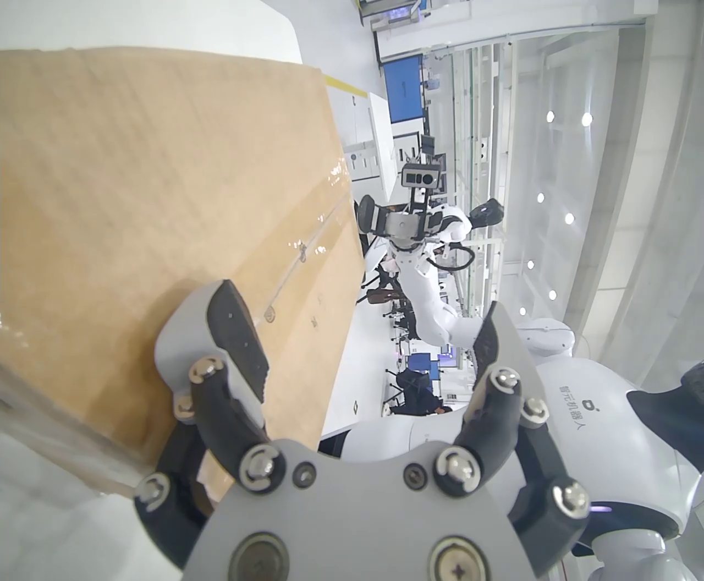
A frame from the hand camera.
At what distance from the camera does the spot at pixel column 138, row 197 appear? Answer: roughly 8.1 centimeters
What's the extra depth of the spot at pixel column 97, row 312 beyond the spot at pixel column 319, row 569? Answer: roughly 2.4 centimeters
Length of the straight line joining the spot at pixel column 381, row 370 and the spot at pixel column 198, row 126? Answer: roughly 442.1 centimeters
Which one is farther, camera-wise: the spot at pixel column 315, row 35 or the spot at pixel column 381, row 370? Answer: the spot at pixel column 381, row 370
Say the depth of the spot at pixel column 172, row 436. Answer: roughly 7.6 centimeters
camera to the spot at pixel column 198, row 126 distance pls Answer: roughly 10.5 centimeters
